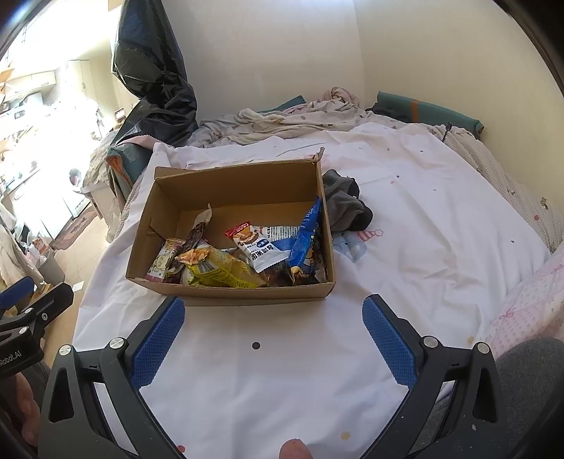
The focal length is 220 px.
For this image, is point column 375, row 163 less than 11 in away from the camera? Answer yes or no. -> No
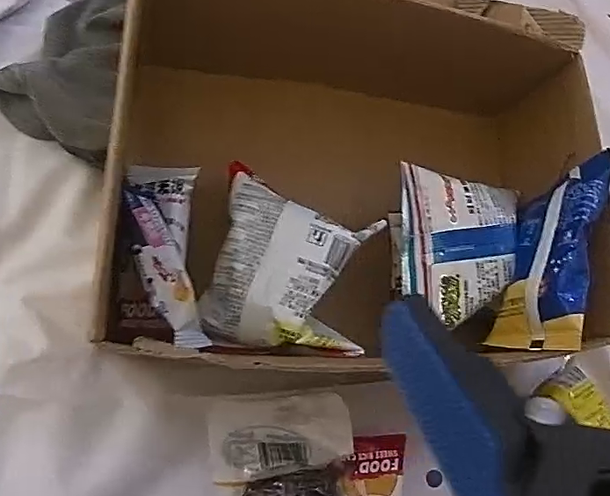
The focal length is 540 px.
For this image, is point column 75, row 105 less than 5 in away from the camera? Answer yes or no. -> No
